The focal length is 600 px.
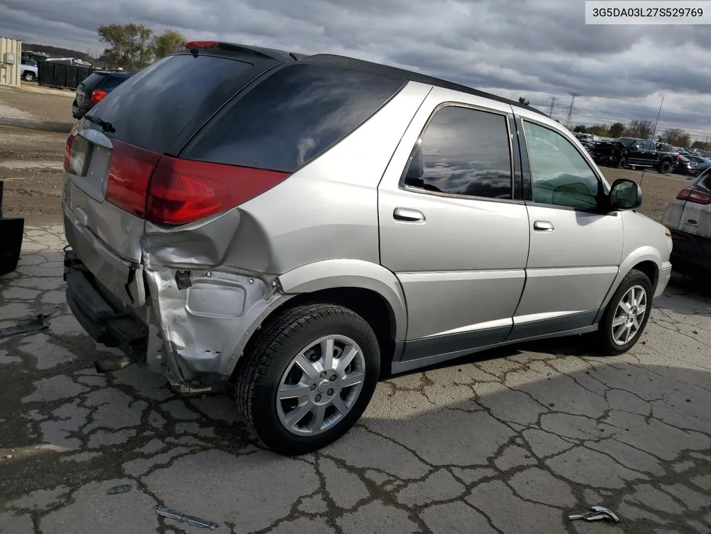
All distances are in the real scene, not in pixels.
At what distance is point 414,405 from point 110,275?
1866 millimetres

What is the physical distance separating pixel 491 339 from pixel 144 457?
2.06 metres

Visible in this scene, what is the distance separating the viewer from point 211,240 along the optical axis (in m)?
2.42

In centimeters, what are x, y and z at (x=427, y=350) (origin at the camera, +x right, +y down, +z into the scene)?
(40, 46, 330)

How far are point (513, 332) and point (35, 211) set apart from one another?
18.6ft

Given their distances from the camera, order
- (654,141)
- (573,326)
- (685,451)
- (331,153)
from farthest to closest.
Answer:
(654,141) > (573,326) > (685,451) > (331,153)

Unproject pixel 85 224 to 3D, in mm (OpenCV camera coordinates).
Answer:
(-1318, -208, 2922)

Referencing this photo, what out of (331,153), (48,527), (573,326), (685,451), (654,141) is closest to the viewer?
(48,527)

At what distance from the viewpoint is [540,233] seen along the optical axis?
3.61 m

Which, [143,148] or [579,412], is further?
[579,412]

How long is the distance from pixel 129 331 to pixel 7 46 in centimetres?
3697

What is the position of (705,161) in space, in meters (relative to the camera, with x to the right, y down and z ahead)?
(21.80, -6.56, 37.18)

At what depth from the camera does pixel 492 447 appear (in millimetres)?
3217

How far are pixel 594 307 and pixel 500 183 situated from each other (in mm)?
1462

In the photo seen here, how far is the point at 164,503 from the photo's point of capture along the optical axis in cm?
247

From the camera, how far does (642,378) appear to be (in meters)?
4.42

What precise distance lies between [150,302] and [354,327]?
921 mm

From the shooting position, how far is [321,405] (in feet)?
9.37

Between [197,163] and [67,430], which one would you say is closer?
[197,163]

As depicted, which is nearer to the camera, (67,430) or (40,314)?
(67,430)

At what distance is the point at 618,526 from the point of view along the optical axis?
2.72 metres

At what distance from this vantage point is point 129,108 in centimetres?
294

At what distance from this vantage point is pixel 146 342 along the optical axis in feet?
8.39
